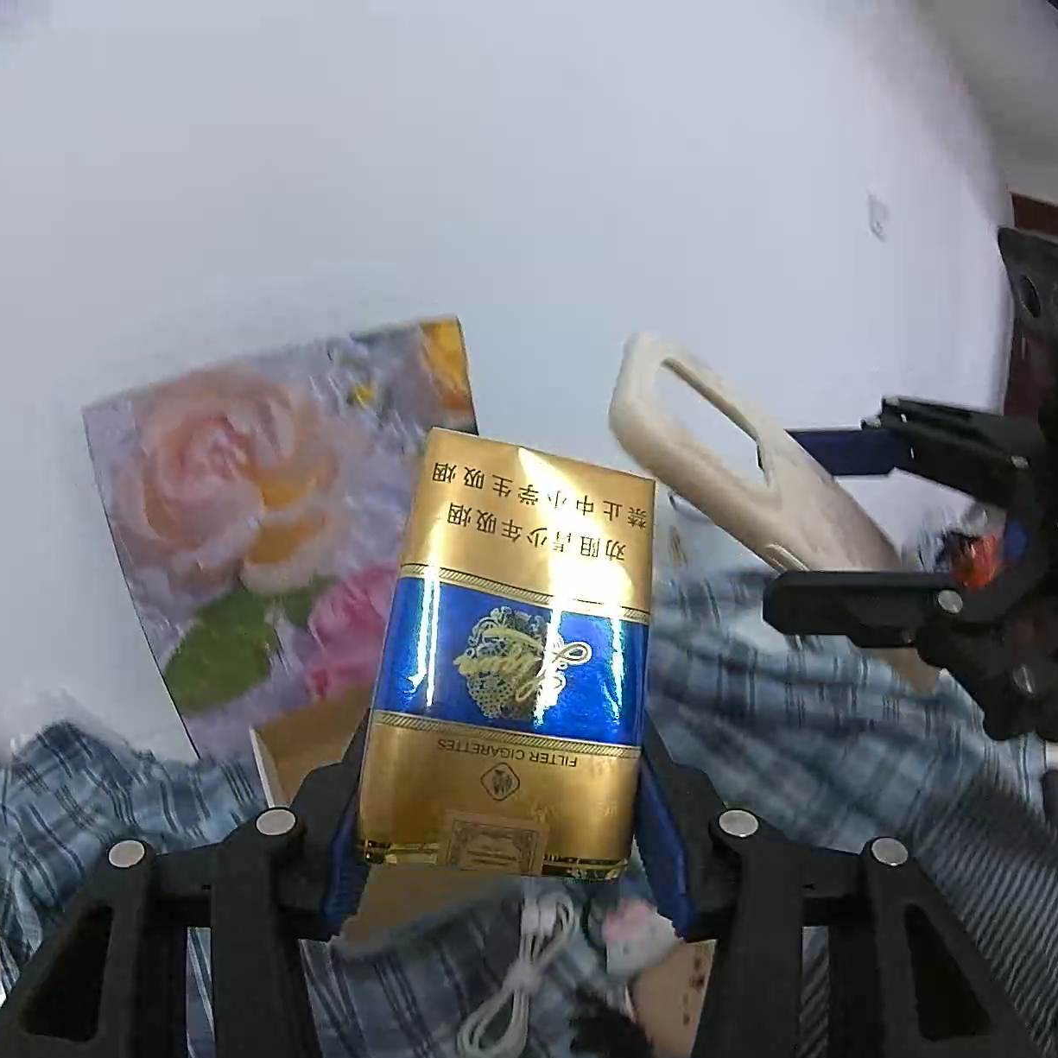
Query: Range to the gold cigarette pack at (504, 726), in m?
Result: 0.093 m or so.
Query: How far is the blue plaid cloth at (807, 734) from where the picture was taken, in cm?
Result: 37.3 cm, roughly.
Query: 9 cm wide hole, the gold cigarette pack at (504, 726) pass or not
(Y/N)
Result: Y
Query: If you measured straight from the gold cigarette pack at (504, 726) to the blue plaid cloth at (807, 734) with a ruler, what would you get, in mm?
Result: About 385 mm apart.
